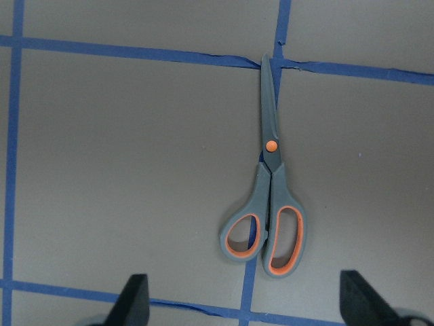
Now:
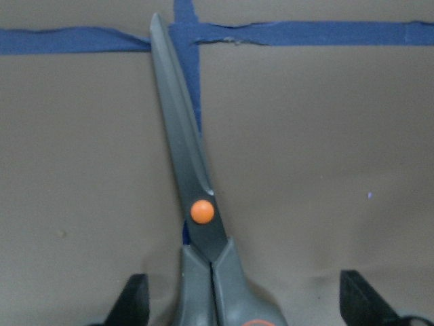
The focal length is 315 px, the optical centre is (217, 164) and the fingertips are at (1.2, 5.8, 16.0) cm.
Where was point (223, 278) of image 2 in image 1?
[276, 181]
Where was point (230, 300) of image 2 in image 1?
[278, 193]
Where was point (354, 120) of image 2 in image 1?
[356, 114]
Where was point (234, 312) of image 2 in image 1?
[279, 199]
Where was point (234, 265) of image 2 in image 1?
[283, 176]
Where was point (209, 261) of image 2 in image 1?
[271, 172]
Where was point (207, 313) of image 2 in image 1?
[266, 196]
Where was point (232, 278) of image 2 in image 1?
[281, 182]
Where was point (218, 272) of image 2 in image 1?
[274, 177]
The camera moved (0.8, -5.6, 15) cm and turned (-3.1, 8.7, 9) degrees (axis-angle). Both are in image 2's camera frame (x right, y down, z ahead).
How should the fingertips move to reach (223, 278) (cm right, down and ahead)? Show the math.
Same point in image 1: (276, 181)
Lens distortion: small
Without the rotation = (276, 181) rotated by (3.1, -8.7, -9) degrees = (228, 158)
Disparity in y = 158 - 278 = -120 px
Pixels from centre = 158 - 164 = -6 px
Depth = (focal length * move down - pixels from centre * move ahead) / disparity = (315 * (-5.6) - (-6) * 15) / (-120) = (-1764 - (-90)) / (-120) = -1674 / (-120) = 13.9 cm
Right of the camera = (x - centre x) * depth / focal length = (223 - 217) * 13.9 / 315 = 0.3 cm
Down from the camera = (y - centre y) * depth / focal length = (278 - 164) * 13.9 / 315 = 5.0 cm
Offset = (right, down, depth) - fingertips = (0.3, 5.0, 13.9) - (1.2, 5.8, 16.0) = (-0.9, -0.8, -2.1) cm
Would closing now pinch that exact spot? yes
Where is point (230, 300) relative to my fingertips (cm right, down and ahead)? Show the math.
Same point in image 1: (278, 193)
Lens distortion: small
Without the rotation = (278, 193) rotated by (3.1, -8.7, -9) degrees = (232, 170)
Disparity in y = 170 - 300 = -130 px
Pixels from centre = 170 - 164 = 6 px
Depth = (focal length * move down - pixels from centre * move ahead) / disparity = (315 * (-5.6) - 6 * 15) / (-130) = (-1764 - 90) / (-130) = -1854 / (-130) = 14.3 cm
Right of the camera = (x - centre x) * depth / focal length = (230 - 217) * 14.3 / 315 = 0.6 cm
Down from the camera = (y - centre y) * depth / focal length = (300 - 164) * 14.3 / 315 = 6.2 cm
Offset = (right, down, depth) - fingertips = (0.6, 6.2, 14.3) - (1.2, 5.8, 16.0) = (-0.6, 0.4, -1.7) cm
Would closing now pinch that exact spot? yes
